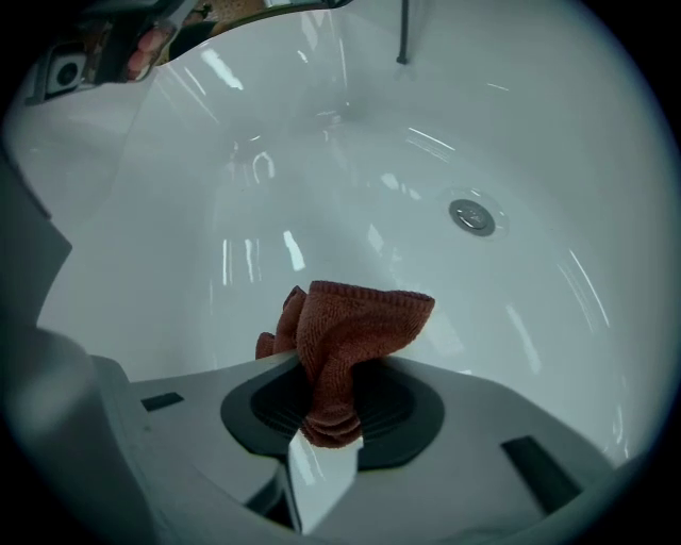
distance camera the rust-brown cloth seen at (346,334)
7.9 centimeters
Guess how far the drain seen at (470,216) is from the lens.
16.6 centimeters
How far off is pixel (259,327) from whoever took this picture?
13.9 centimeters
